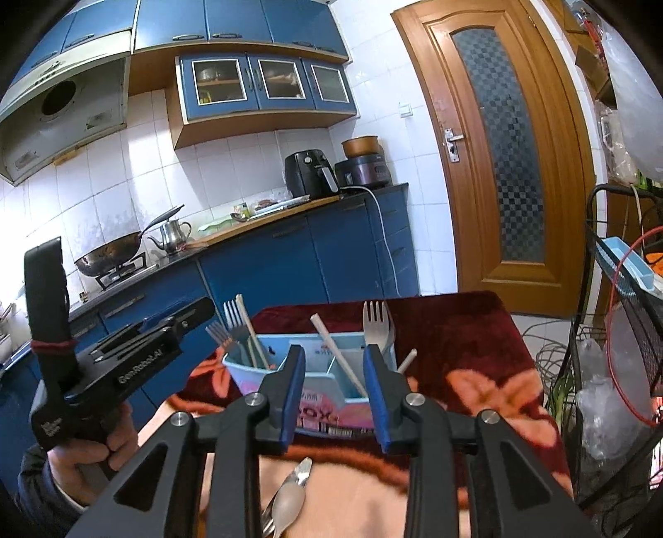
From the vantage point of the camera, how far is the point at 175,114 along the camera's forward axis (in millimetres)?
800

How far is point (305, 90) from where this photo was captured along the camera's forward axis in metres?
1.085

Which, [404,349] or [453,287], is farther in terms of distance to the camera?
[453,287]

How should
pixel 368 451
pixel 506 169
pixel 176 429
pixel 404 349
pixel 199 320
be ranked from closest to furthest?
1. pixel 176 429
2. pixel 199 320
3. pixel 368 451
4. pixel 404 349
5. pixel 506 169

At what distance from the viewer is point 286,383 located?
91 mm

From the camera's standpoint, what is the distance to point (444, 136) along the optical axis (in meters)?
1.036

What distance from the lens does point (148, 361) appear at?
0.110m

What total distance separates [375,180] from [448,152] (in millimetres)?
454

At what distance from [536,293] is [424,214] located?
81.2 centimetres

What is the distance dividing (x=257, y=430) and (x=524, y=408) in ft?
0.984

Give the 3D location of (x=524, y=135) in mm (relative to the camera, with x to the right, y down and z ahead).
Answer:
(902, -714, 772)

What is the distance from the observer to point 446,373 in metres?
0.299

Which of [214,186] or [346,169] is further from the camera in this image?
[346,169]

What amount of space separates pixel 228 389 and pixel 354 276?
0.921 metres

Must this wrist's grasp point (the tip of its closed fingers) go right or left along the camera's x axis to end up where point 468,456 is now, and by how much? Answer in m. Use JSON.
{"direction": "right", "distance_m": 0.045}

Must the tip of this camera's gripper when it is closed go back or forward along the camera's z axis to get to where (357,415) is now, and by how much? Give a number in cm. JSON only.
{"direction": "forward", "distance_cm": 10.2}

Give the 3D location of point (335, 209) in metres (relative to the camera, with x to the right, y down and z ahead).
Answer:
(0.014, -0.347, 1.092)

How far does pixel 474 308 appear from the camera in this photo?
41.3 centimetres

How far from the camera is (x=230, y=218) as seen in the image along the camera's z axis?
3.719ft

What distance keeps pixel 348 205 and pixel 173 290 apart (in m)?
0.830

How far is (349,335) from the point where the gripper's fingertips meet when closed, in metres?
0.140

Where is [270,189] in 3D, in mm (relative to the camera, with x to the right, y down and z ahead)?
(-362, -578, 1388)

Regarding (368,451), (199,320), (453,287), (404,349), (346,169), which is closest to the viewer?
(199,320)

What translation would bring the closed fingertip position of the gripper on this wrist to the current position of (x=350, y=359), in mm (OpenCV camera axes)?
(19, 43, 144)

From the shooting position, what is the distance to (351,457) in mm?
225

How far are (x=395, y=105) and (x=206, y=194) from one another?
1.188 metres

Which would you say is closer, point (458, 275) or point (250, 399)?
point (250, 399)
